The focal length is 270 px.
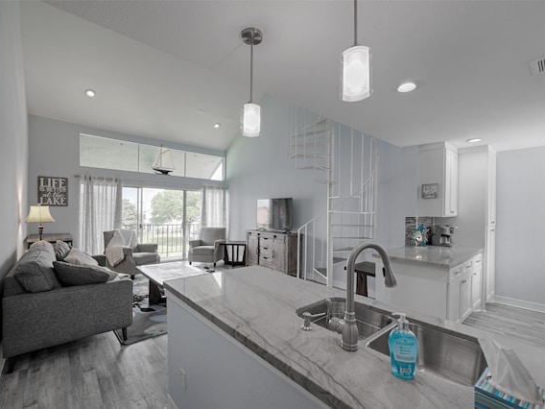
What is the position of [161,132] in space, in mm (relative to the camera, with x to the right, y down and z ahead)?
(-2596, -1692, 6258)

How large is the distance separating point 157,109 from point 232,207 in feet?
10.0

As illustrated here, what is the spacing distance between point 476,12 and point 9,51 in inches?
148

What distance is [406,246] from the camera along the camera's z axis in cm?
377

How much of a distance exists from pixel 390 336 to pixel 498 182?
4.47 metres

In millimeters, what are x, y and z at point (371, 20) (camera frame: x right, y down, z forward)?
(495, -919, 1368)

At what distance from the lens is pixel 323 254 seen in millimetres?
5007

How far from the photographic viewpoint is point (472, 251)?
346 centimetres

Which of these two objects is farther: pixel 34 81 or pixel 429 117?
pixel 34 81

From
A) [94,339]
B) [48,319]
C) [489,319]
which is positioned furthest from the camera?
[489,319]

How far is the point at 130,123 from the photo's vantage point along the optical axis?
18.9 feet

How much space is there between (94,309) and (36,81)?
4294 mm

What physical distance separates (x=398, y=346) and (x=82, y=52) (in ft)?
18.1

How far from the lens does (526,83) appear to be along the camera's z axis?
1.92 m

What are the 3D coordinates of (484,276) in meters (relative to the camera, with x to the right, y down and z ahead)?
(2.85, 0.98, 3.73)

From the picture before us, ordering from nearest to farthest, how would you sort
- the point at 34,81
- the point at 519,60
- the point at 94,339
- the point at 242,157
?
the point at 519,60 → the point at 94,339 → the point at 34,81 → the point at 242,157

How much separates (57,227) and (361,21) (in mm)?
6123

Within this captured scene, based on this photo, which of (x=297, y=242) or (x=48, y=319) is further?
(x=297, y=242)

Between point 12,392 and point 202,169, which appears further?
point 202,169

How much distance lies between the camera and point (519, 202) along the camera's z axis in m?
3.87

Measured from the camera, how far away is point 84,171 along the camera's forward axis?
5448mm

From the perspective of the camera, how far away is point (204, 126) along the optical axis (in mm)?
6421

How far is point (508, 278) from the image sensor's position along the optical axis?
395 centimetres
